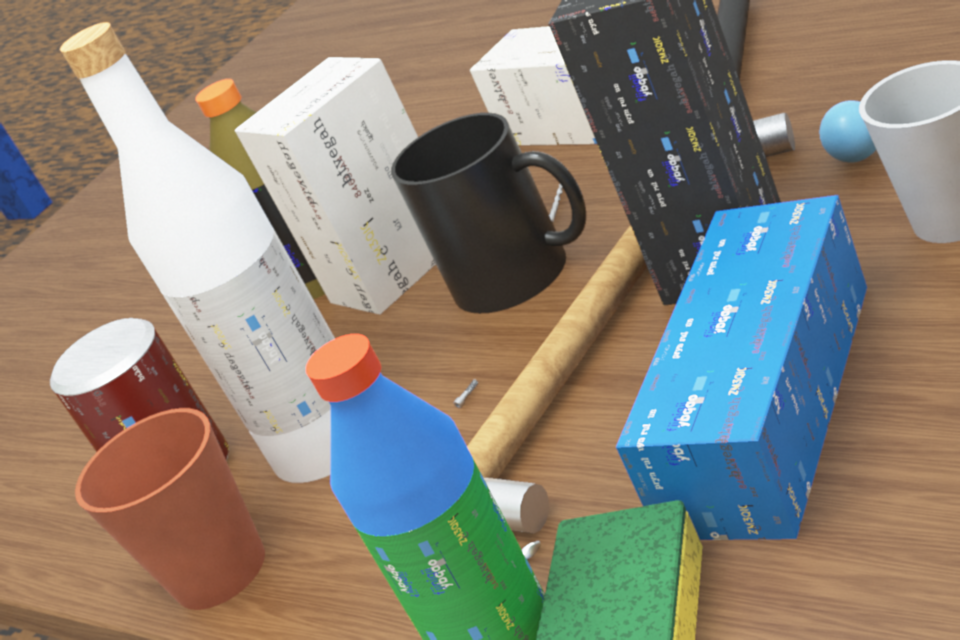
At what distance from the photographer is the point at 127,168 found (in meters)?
0.819

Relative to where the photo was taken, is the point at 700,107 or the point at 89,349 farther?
the point at 89,349

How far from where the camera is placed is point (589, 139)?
3.719ft

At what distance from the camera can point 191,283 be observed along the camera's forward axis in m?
0.835

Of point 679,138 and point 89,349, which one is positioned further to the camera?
point 89,349

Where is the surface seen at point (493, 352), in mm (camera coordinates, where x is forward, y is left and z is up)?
(950, -9, -21)

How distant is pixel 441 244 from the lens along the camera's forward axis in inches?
38.18

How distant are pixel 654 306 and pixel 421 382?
0.161 meters

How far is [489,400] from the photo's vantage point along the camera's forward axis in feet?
2.978

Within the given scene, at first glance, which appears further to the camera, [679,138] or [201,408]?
[201,408]

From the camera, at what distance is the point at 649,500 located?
0.727m

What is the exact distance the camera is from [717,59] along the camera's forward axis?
0.849 m

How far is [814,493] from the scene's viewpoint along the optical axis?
2.387ft

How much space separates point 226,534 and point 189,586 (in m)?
0.038

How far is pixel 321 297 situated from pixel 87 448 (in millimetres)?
205

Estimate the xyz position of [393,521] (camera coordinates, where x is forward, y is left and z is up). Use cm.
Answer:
(63.7, 3.8, -8.8)

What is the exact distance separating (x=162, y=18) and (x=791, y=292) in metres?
4.058
